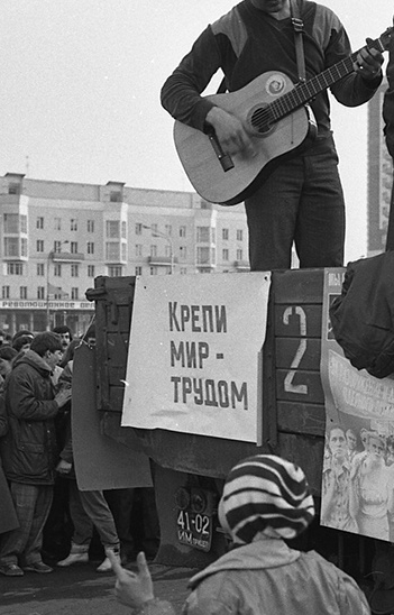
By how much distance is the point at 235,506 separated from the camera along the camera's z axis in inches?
117

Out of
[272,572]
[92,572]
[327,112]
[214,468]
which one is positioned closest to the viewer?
[272,572]

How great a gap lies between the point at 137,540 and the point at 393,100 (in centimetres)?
623

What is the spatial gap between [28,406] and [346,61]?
15.2 ft

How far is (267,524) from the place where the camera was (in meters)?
2.96

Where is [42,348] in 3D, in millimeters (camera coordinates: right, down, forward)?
(-1261, 334, 9899)

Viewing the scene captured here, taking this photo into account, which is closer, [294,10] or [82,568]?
[294,10]

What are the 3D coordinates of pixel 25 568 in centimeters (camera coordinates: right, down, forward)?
(-134, 203, 937)

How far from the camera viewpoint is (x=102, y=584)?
874 centimetres

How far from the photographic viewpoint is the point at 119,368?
18.6 feet

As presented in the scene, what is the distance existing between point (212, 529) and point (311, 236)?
147cm

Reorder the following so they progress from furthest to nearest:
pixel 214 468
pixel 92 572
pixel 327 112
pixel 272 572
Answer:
pixel 92 572 > pixel 327 112 > pixel 214 468 > pixel 272 572

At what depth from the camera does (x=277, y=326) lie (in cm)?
458

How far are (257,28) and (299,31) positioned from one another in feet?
0.66

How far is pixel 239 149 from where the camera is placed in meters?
5.62

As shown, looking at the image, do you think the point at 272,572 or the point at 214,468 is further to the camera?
the point at 214,468

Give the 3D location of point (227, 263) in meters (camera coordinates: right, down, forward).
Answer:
(1.99, -2.89, 80.23)

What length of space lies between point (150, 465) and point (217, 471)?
40.4 inches

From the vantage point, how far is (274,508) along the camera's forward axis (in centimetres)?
294

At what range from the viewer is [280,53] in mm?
5763

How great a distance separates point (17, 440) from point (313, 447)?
528cm

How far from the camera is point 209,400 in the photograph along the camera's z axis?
4913 millimetres

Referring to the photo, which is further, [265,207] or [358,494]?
[265,207]
